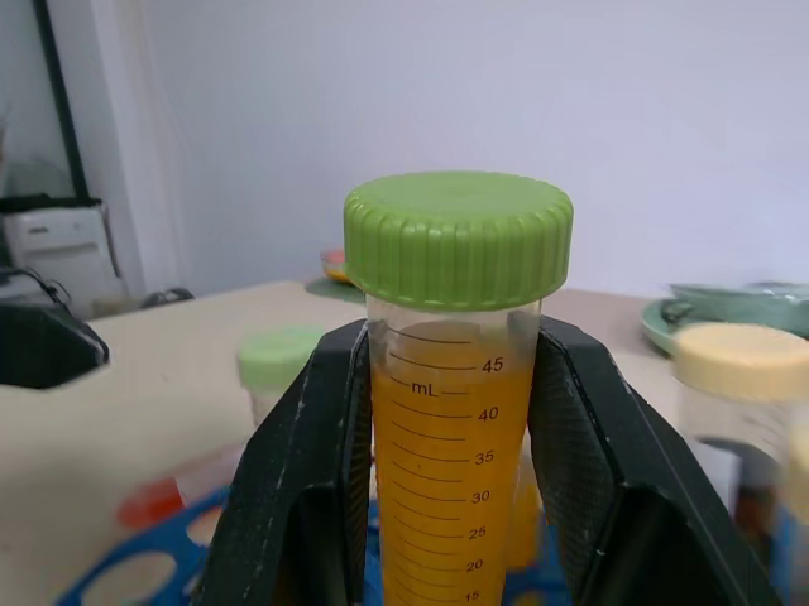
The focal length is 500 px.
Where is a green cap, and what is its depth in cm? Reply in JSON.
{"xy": [456, 240], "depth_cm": 6.3}
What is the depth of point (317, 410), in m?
0.065
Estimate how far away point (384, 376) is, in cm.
8.0
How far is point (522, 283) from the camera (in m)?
0.066
